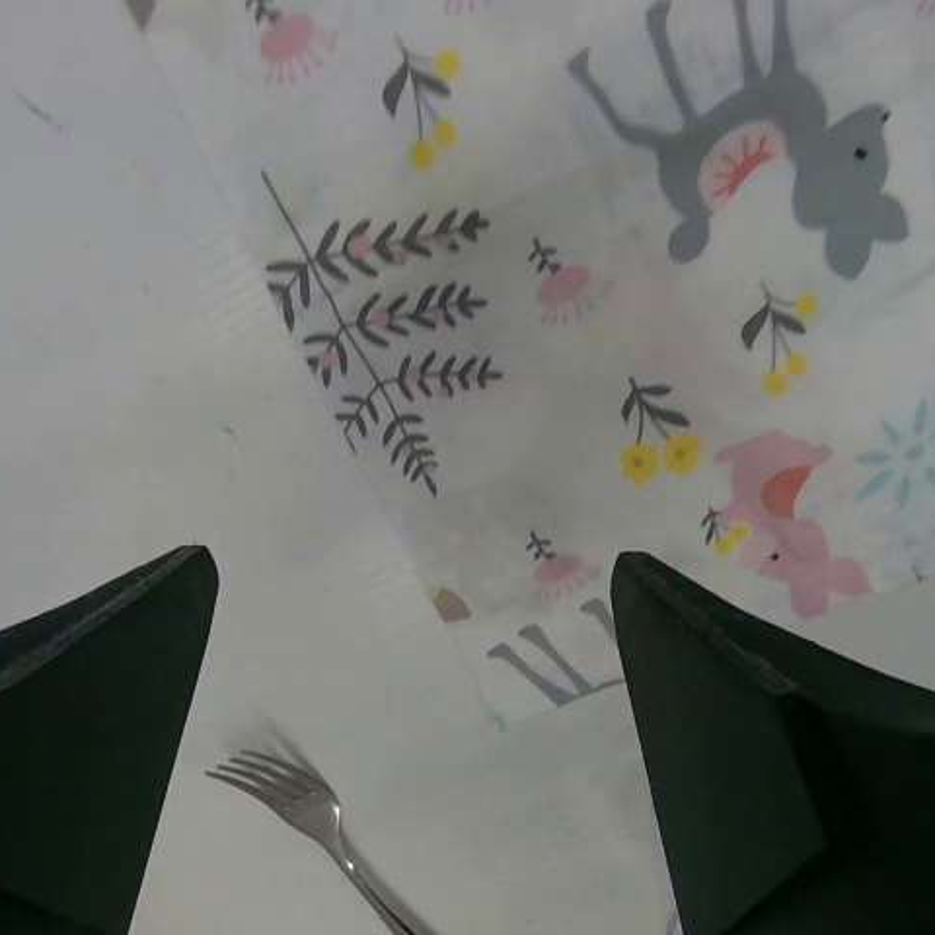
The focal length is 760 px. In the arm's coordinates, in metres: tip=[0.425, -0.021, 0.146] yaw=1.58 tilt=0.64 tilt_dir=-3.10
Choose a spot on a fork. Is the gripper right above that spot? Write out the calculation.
Fork: at (289, 789)
Going straight down, the gripper lands at: (435, 445)
Error right in the image ≈ -0.060 m
Error up in the image ≈ -0.149 m
Image right, in the arm's axes = (cos(yaw), sin(yaw)) = (cos(1.58), sin(1.58)) = (-0.009, 1.000)
Image up, in the arm's axes = (-sin(yaw), cos(yaw)) = (-1.000, -0.009)
Move = error right · image right + error up · image up = -0.060 · (-0.009, 1.000) + (-0.149) · (-1.000, -0.009) = (0.150, -0.059) m
New position = tip + move = (0.425, -0.021) + (0.150, -0.059) = (0.575, -0.080) m
Length of the move = √(0.150² + (-0.059)²) = 0.161 m
Lined up (within 0.02 m)? 0.161 ≥ 0.02, so no
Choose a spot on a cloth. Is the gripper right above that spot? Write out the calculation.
Cloth: at (692, 283)
Going straight down, the gripper lands at: (435, 445)
Error right in the image ≈ 0.083 m
Error up in the image ≈ 0.055 m
Image right, in the arm's axes = (cos(yaw), sin(yaw)) = (cos(1.58), sin(1.58)) = (-0.009, 1.000)
Image up, in the arm's axes = (-sin(yaw), cos(yaw)) = (-1.000, -0.009)
Move = error right · image right + error up · image up = 0.083 · (-0.009, 1.000) + 0.055 · (-1.000, -0.009) = (-0.056, 0.083) m
New position = tip + move = (0.425, -0.021) + (-0.056, 0.083) = (0.369, 0.062) m
Length of the move = √((-0.056)² + 0.083²) = 0.100 m
Lined up (within 0.02 m)? 0.100 ≥ 0.02, so no
